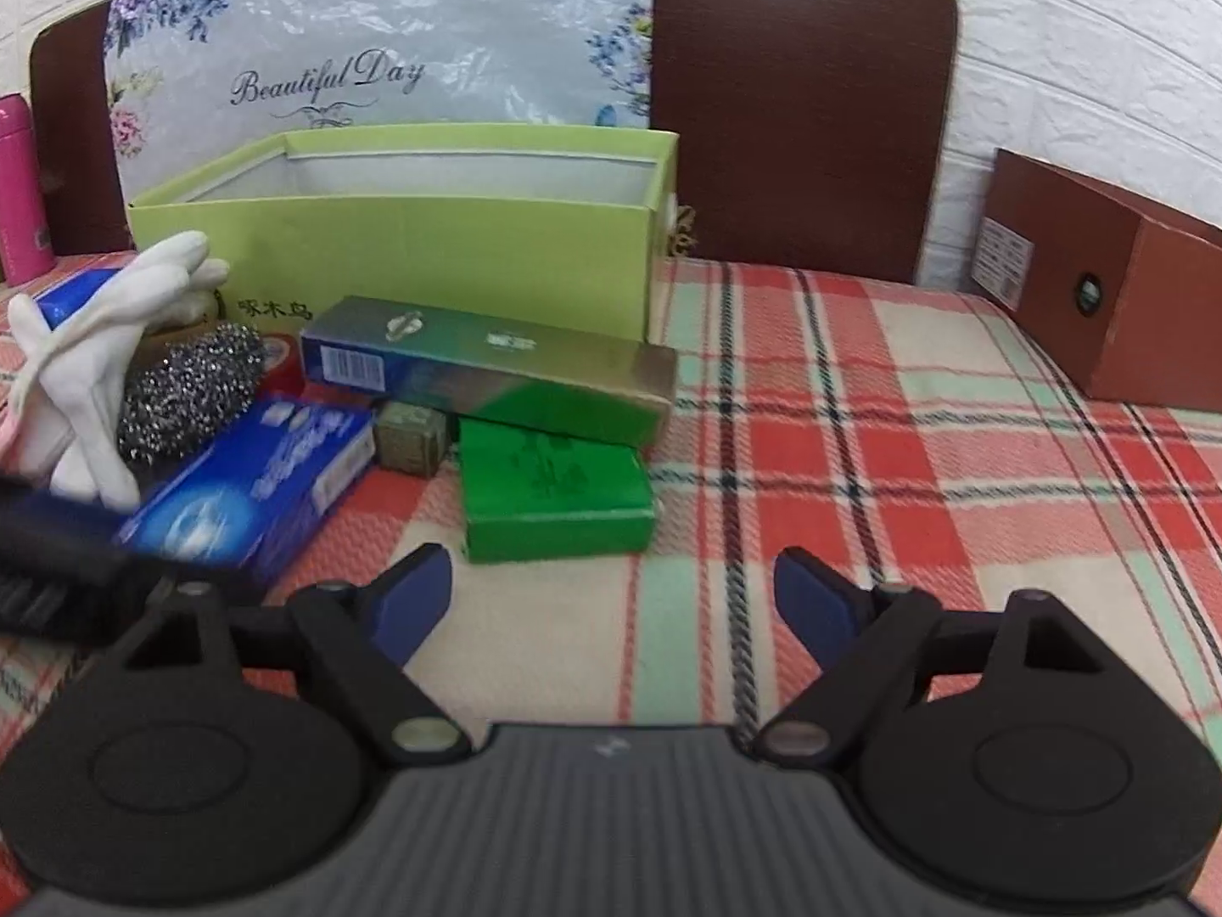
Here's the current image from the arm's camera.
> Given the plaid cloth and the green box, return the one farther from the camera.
The plaid cloth.
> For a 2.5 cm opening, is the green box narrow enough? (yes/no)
No.
